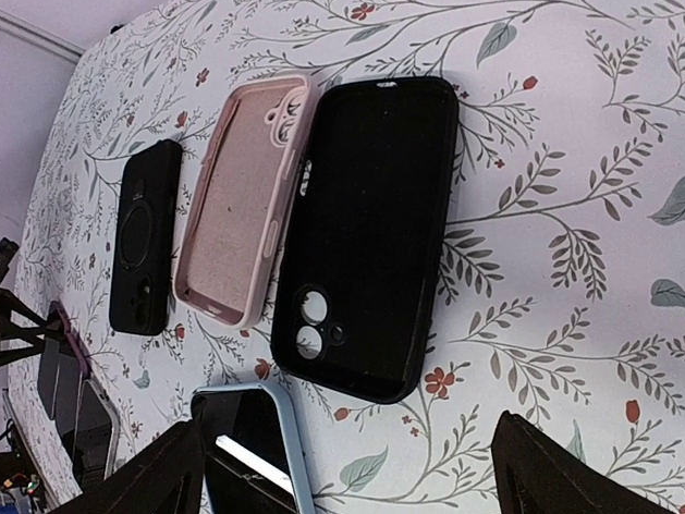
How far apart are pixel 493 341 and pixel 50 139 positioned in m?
0.735

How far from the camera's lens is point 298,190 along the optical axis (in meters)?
0.186

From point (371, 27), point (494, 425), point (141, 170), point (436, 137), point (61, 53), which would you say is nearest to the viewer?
point (494, 425)

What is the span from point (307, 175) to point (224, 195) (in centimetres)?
6.4

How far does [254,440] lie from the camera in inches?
6.94

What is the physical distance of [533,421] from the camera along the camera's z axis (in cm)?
12.7

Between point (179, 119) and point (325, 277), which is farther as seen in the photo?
point (179, 119)

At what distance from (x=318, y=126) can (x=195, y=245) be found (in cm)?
11.1

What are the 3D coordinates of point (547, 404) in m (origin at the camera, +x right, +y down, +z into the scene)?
(0.082, 0.059, 0.126)

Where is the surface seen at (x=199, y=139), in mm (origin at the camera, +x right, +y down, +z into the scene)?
(-106, -87, 253)

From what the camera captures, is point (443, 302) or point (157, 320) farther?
point (157, 320)

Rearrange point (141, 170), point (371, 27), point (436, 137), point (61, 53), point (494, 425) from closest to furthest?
point (494, 425) < point (436, 137) < point (371, 27) < point (141, 170) < point (61, 53)

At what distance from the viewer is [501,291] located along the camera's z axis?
0.142 metres

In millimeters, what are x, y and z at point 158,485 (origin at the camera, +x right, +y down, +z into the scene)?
(-42, 52, 67)

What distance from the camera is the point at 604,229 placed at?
124 millimetres

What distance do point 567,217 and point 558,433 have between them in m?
0.089

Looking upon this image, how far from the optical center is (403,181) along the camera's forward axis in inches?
6.43

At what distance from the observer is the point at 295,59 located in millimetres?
218

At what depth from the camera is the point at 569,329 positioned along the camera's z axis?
12.7 cm

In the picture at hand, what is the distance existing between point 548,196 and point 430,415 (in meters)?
0.106

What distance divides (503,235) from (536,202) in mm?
20

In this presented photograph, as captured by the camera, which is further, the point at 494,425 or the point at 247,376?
the point at 247,376

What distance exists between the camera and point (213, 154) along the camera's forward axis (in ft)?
0.755
